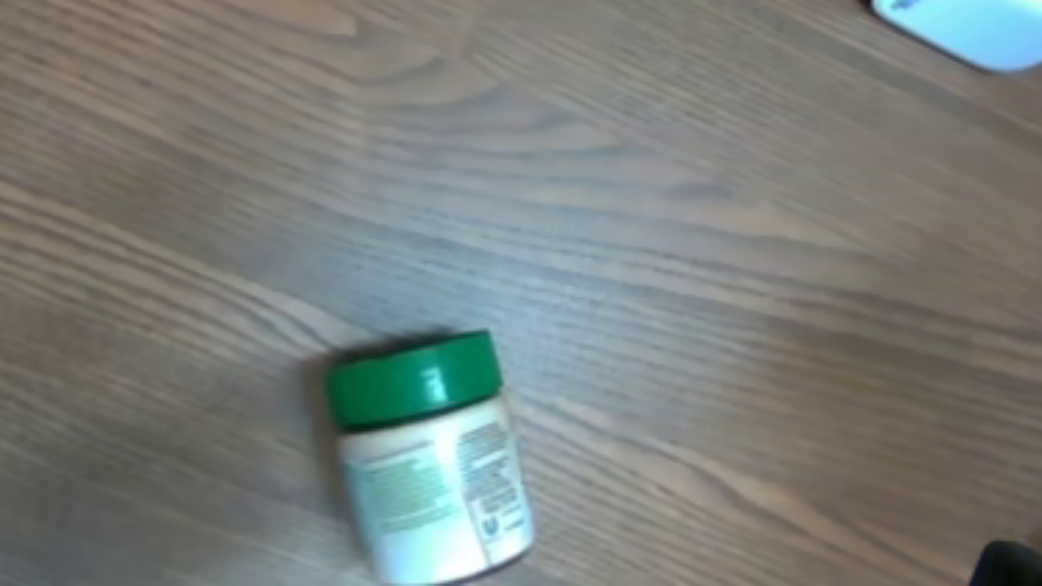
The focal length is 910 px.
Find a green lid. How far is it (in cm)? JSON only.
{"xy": [404, 385], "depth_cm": 32.9}
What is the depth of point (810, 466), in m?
0.420
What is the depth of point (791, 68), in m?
0.433
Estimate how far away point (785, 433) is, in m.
0.419
